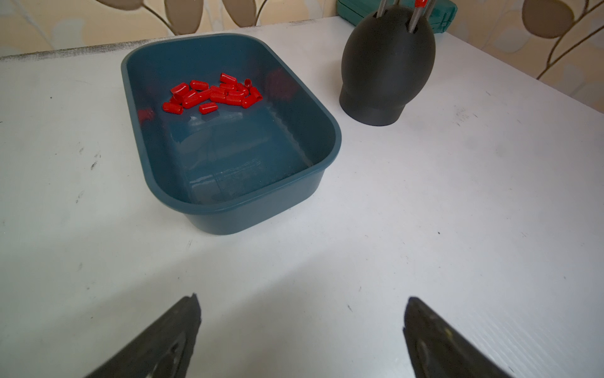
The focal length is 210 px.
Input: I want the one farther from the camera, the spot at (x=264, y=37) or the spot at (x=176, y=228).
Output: spot at (x=264, y=37)
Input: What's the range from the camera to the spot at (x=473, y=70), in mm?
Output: 449
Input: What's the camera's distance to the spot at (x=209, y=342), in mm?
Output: 154
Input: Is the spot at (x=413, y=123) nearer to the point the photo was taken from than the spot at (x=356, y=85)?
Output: Nope
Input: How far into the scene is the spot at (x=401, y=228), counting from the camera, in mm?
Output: 221
